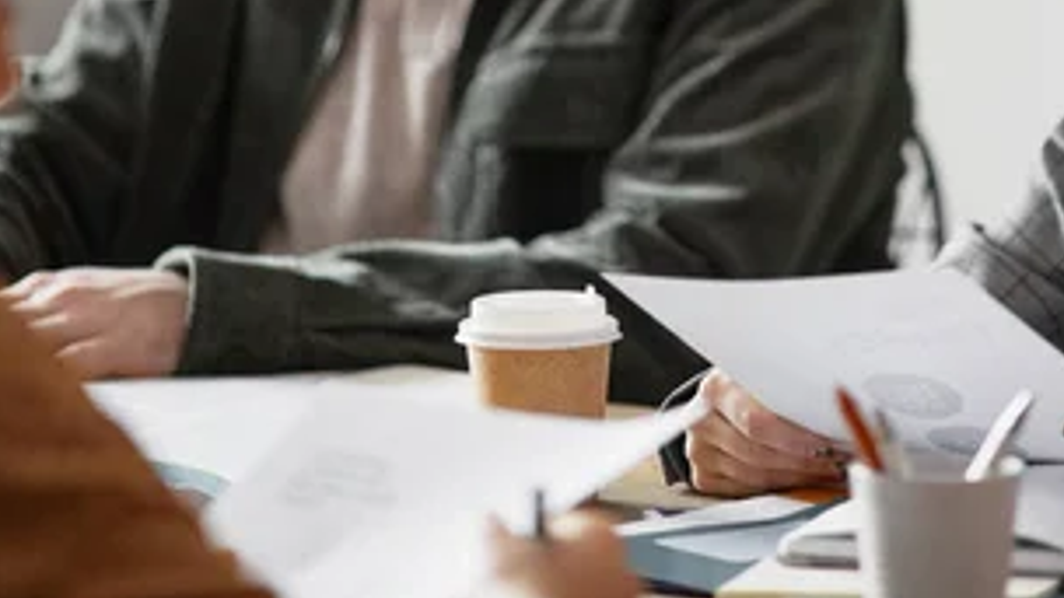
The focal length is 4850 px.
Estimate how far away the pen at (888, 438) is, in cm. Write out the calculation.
Edge pixels: (882, 411), (894, 475)
Physical size across the view ≈ 3.2 cm
Size in pixels = √((894 - 882)² + (475 - 411)²) = 65 px
Depth = focal length × physical size / size in pixels = 4850 × 3.2 / 65 = 238.8 cm
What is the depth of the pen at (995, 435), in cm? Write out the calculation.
Edge pixels: (1030, 390), (976, 481)
Physical size across the view ≈ 5.2 cm
Size in pixels = √((1030 - 976)² + (481 - 390)²) = 106 px
Depth = focal length × physical size / size in pixels = 4850 × 5.2 / 106 = 237.9 cm
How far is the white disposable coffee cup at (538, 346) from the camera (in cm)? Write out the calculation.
Edge pixels: (456, 336), (620, 335)
Physical size across the view ≈ 9.3 cm
Size in pixels = √((620 - 456)² + (336 - 335)²) = 164 px
Depth = focal length × physical size / size in pixels = 4850 × 9.3 / 164 = 275.0 cm
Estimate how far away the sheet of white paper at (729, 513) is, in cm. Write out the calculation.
Edge pixels: (618, 530), (813, 502)
Physical size across the view ≈ 10.5 cm
Size in pixels = √((813 - 618)² + (530 - 502)²) = 197 px
Depth = focal length × physical size / size in pixels = 4850 × 10.5 / 197 = 258.5 cm
